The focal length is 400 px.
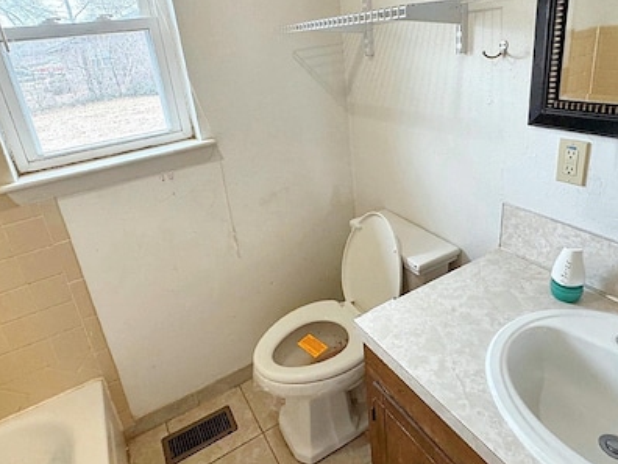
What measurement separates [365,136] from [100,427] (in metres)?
1.42

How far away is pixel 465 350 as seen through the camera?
92 cm

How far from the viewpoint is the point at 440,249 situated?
54.7 inches

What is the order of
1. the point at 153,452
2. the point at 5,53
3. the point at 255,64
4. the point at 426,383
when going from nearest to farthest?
1. the point at 426,383
2. the point at 5,53
3. the point at 255,64
4. the point at 153,452

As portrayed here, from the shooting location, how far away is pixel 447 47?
115 cm

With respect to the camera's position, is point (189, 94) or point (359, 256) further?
point (359, 256)

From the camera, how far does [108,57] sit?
50.0 inches

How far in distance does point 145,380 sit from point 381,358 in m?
1.15

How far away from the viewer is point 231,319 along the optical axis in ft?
5.95

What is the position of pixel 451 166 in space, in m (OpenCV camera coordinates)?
(0.48, -0.23, 1.31)

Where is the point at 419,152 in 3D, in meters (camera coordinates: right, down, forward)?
(0.40, -0.30, 1.41)

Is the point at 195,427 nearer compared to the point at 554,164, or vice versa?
the point at 554,164

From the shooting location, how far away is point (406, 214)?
62.7 inches

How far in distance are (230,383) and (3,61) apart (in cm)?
153

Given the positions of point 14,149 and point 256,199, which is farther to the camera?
point 256,199

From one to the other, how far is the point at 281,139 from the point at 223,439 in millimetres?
1229

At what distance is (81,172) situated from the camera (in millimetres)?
1273

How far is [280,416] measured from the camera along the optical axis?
1.74 m

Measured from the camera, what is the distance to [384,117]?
1.50 meters

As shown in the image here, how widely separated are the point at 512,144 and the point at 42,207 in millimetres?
1444

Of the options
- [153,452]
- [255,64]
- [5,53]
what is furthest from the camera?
[153,452]

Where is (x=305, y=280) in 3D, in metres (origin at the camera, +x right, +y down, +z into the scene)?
(-0.02, 0.21, 1.92)

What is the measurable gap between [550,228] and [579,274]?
154 millimetres
